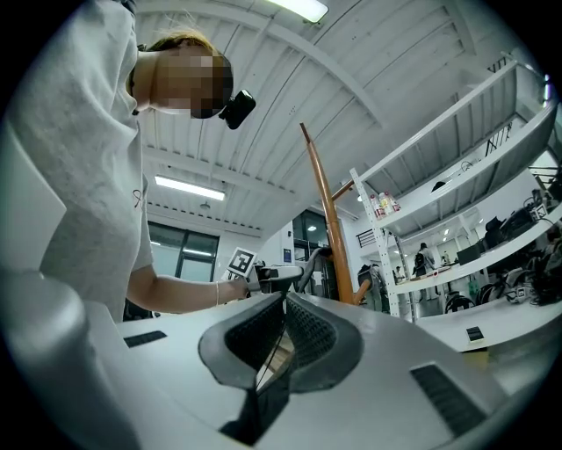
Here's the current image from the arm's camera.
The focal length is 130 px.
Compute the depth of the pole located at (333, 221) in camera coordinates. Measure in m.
approximately 0.321 m
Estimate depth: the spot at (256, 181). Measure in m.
approximately 2.287 m
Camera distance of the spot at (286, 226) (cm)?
approximately 484.8 cm
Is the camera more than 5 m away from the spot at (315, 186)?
nope
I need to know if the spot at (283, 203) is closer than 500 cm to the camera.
yep
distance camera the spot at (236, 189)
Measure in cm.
approximately 253.1 cm
